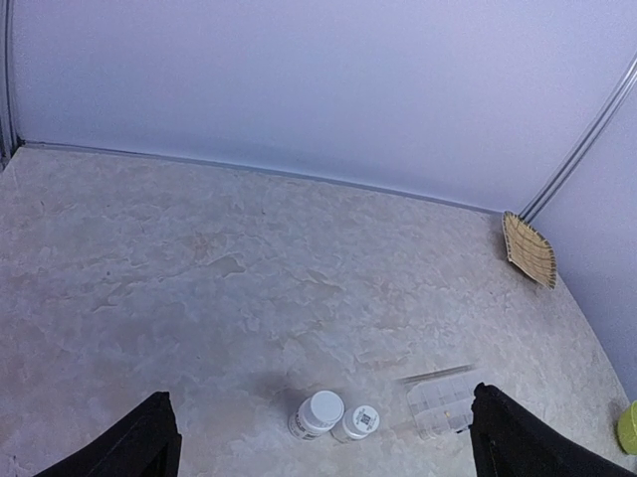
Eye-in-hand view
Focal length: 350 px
I'm checking: the spot at pixel (x=183, y=60) further than 30 cm from the camera? (yes/no) yes
Is distance camera to the spot at pixel (x=384, y=342) smaller than 63 cm? (yes/no) yes
Please tell me the depth of the spot at pixel (x=492, y=54) as seen from the camera. [cm] Just the number. 51.0
